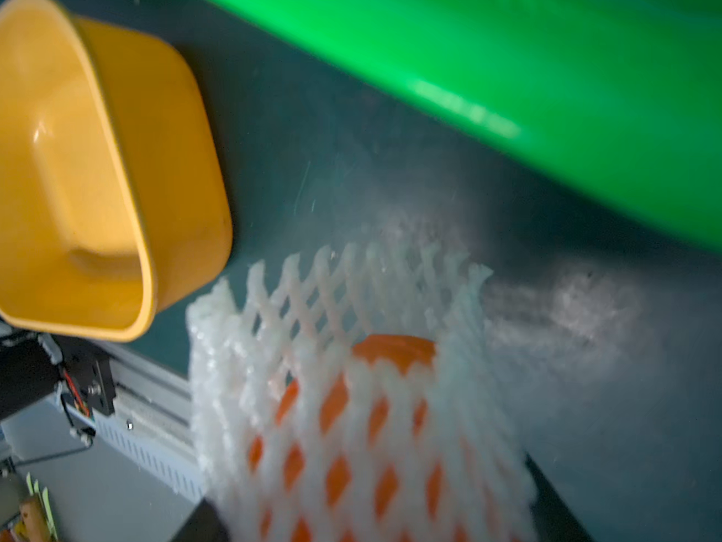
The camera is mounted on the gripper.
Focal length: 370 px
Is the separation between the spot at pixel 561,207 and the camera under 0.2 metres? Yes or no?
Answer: yes
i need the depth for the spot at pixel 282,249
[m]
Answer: Somewhere near 0.224 metres.
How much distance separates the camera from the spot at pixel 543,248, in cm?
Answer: Roughly 15.2 centimetres from the viewpoint.
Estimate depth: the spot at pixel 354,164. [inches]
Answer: Approximately 7.2 inches.
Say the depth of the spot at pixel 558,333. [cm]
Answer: Roughly 16.0 centimetres from the viewpoint.
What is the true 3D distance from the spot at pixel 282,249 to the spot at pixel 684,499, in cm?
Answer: Around 21.5 centimetres, point to point.
